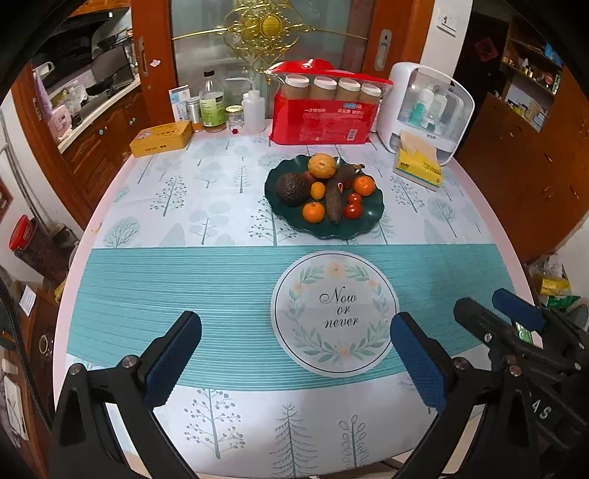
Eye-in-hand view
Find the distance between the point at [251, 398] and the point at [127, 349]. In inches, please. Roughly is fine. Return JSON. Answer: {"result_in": 8}
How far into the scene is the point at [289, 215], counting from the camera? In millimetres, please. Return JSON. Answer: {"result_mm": 401}
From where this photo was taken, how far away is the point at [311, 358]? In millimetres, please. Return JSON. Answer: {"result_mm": 285}
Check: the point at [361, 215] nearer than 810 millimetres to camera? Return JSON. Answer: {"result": true}
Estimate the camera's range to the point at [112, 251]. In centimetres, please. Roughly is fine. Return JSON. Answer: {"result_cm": 35}
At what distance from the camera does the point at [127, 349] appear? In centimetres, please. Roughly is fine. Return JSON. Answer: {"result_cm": 26}
